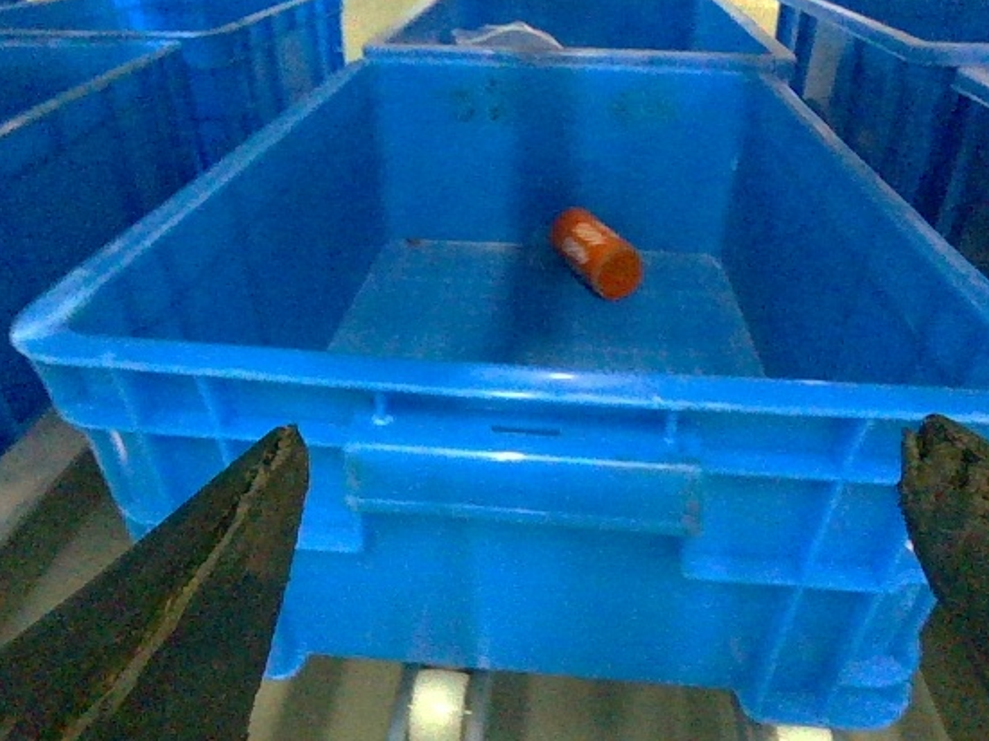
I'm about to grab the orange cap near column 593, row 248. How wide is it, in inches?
1.7 inches
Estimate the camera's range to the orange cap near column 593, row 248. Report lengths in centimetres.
55.0 centimetres
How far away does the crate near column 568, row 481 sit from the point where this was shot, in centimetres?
20.2 centimetres
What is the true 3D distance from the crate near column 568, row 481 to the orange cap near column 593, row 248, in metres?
0.366 metres
